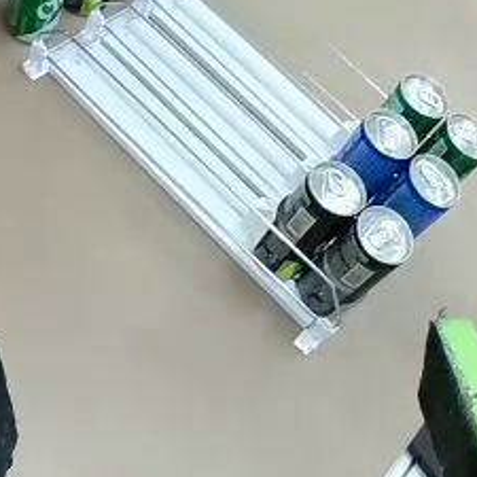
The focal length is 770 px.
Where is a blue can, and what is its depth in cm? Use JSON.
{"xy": [425, 189], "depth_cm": 60.9}
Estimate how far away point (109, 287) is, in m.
0.632
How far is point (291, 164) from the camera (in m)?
0.763
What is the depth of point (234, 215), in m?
0.705
